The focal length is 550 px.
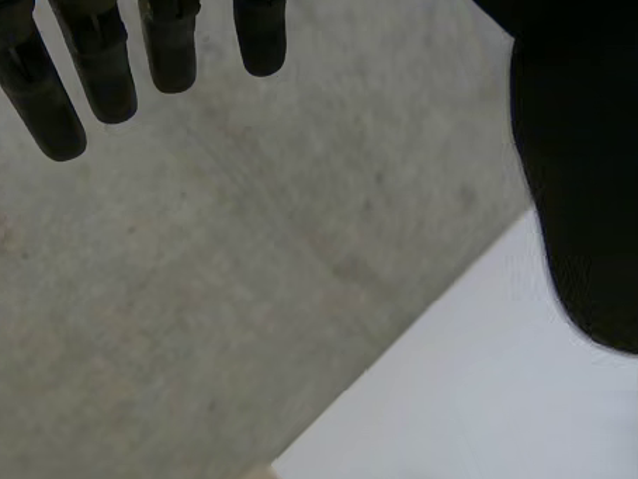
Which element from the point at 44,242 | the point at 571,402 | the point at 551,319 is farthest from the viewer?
the point at 44,242

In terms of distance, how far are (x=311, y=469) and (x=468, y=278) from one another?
1.016 feet

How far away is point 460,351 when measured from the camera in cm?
54.4

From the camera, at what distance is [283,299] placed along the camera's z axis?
67.0 centimetres

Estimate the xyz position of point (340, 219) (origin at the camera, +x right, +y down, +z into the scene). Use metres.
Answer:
(0.026, -0.024, 0.698)

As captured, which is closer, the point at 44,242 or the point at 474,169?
the point at 44,242

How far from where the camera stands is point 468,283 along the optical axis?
2.261 ft

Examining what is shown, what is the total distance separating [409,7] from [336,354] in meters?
0.46

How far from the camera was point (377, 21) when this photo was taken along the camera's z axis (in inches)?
28.83

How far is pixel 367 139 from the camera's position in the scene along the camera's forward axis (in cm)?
71.6

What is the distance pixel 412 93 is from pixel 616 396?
0.49 meters

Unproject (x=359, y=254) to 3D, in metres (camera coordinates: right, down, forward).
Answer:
(0.049, 0.020, 0.700)

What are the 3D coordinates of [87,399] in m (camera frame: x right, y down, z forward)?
(-0.264, 0.183, 0.601)

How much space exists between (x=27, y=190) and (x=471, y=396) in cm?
51.2

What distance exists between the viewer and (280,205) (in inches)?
26.73

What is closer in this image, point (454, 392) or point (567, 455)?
point (567, 455)

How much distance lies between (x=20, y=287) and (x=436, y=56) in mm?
588

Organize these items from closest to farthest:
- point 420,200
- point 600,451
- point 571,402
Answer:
point 600,451
point 571,402
point 420,200

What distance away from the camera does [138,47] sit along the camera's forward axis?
64.9cm

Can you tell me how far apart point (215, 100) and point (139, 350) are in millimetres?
311

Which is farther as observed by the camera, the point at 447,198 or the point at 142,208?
the point at 447,198

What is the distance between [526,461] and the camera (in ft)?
1.14

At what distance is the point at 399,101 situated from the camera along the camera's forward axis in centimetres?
73.1
